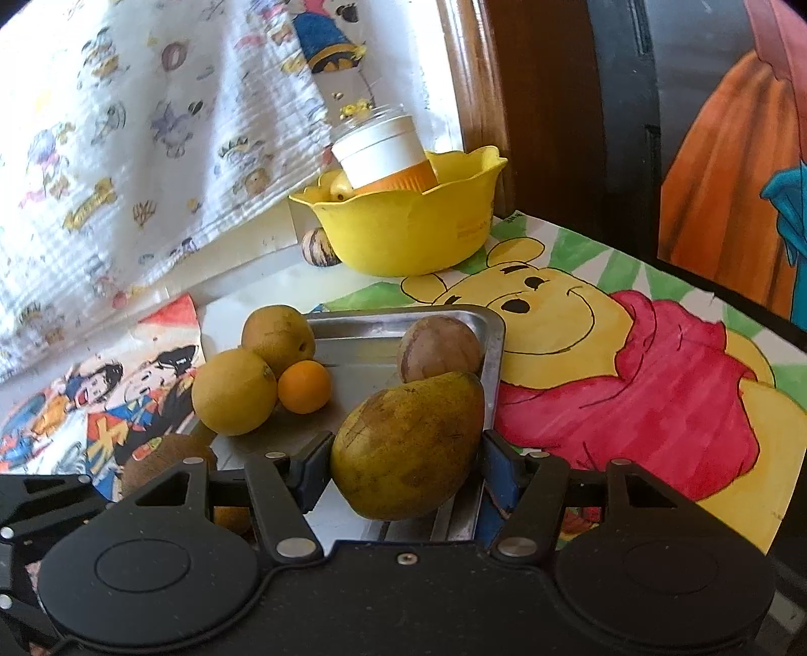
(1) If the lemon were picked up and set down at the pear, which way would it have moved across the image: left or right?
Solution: right
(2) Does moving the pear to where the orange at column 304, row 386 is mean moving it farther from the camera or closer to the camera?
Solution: farther
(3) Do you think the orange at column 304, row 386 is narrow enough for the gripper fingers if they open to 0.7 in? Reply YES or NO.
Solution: NO
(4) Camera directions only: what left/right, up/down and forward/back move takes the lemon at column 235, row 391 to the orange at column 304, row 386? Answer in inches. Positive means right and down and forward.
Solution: +1.6, -0.1, +0.6
